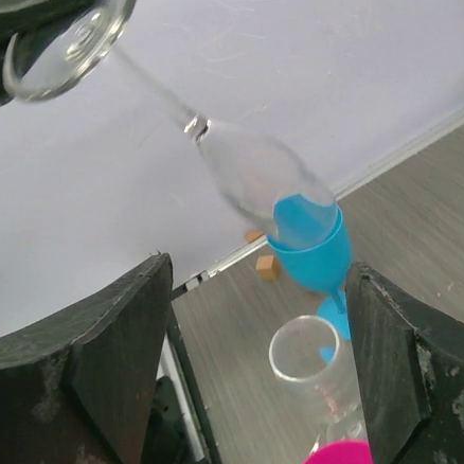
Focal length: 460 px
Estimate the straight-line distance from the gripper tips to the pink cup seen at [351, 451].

approx 22.5 centimeters

